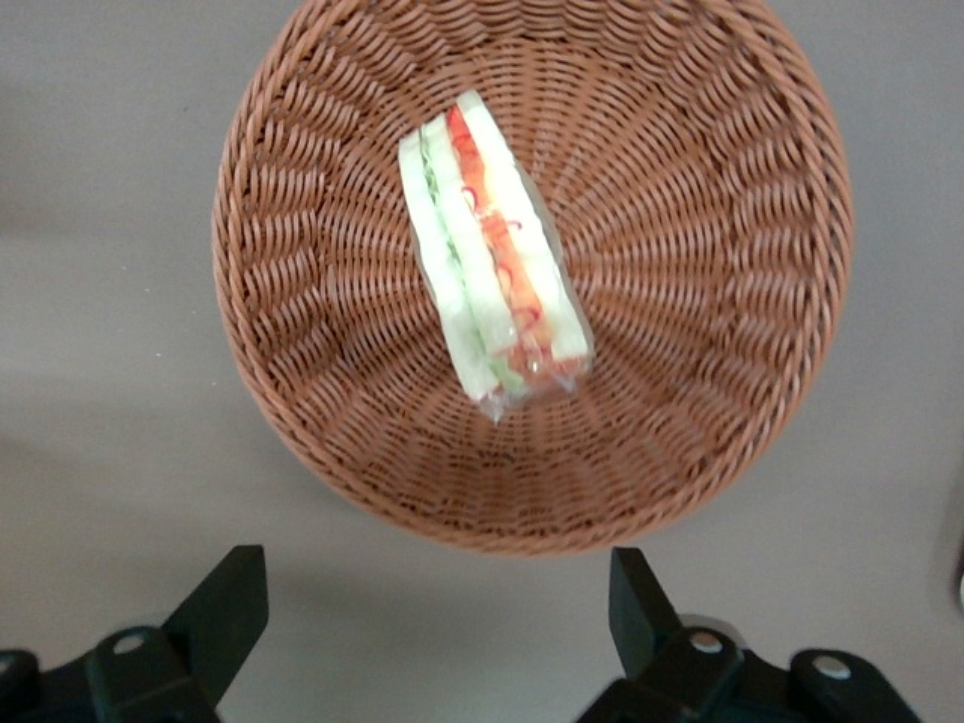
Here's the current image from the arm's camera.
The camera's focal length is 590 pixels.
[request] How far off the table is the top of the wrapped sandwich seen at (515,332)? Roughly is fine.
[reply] 13 centimetres
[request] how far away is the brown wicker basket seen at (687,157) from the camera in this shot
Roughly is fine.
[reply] 29 centimetres
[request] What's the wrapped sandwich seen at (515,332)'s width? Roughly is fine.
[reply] 5 centimetres
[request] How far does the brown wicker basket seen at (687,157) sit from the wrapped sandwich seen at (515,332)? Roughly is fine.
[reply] 15 centimetres
